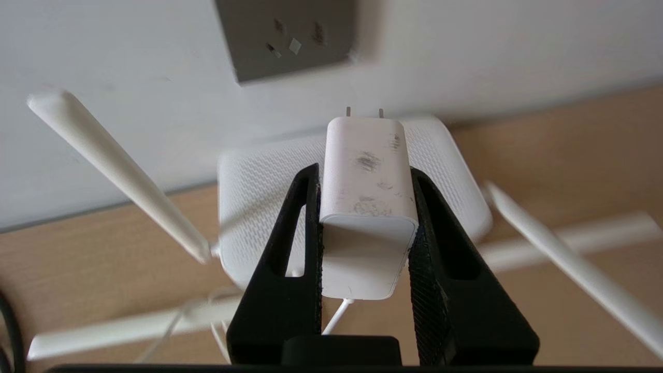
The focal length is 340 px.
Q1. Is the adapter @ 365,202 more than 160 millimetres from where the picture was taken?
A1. No

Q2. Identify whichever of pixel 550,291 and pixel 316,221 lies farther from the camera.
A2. pixel 550,291

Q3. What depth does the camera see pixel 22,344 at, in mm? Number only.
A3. 272

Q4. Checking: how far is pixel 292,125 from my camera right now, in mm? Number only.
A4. 284

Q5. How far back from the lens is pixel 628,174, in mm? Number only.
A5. 320

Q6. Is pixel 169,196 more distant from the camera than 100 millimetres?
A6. Yes

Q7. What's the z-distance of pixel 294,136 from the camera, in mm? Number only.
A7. 294

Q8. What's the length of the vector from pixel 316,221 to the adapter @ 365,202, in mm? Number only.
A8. 16

